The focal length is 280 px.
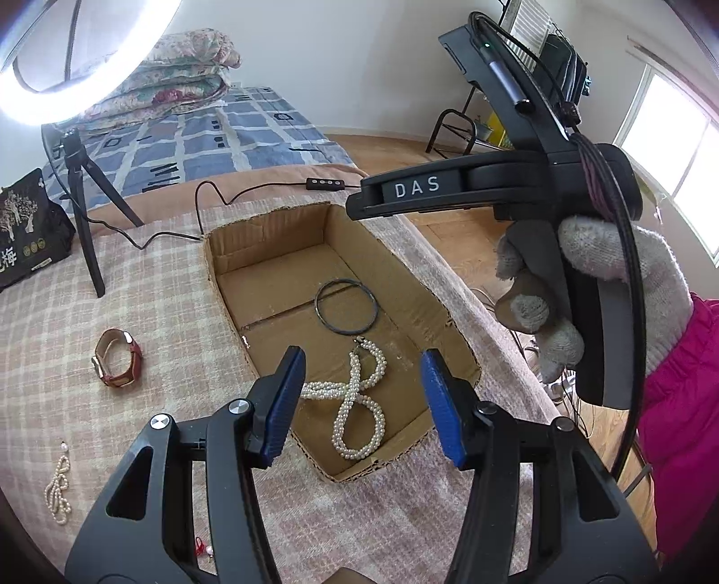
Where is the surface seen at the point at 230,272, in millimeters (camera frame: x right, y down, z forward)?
(-150, -13, 292)

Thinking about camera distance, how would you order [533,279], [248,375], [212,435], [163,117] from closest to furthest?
[212,435], [533,279], [248,375], [163,117]

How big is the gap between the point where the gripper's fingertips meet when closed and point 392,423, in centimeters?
13.6

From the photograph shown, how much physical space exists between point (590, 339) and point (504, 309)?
52 mm

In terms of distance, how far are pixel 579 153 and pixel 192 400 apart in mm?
302

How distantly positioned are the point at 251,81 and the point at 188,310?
4.662 ft

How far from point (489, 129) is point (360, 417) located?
1.969 meters

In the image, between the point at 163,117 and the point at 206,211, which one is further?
the point at 163,117

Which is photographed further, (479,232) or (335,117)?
(335,117)

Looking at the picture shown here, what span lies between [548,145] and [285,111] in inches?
39.38

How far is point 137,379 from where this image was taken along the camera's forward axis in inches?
7.35

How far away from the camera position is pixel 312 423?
208 millimetres

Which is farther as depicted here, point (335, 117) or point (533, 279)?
point (335, 117)

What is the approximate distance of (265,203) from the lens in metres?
0.396

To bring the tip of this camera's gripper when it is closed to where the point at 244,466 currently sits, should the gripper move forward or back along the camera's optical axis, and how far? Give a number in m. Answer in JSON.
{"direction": "back", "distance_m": 0.076}

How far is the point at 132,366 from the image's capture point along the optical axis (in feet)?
0.594

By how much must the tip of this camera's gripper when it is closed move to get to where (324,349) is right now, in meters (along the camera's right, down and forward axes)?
(-0.035, 0.029, 0.133)

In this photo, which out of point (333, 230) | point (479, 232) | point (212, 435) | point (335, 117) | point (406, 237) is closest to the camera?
point (212, 435)

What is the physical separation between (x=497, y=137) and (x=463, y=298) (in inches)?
72.86

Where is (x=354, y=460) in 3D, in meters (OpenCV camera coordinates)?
(-0.005, 0.146, 0.195)

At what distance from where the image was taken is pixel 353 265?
0.335m

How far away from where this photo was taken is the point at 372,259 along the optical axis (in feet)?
1.019

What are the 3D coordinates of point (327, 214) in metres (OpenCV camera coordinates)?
(-0.041, -0.087, 0.335)

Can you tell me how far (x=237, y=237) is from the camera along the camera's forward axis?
10.88 inches

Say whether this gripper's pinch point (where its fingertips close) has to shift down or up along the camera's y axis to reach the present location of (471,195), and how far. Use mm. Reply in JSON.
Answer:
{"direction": "up", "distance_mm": 68}

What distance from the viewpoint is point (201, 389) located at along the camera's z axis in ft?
0.675

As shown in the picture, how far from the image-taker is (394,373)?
25.9cm
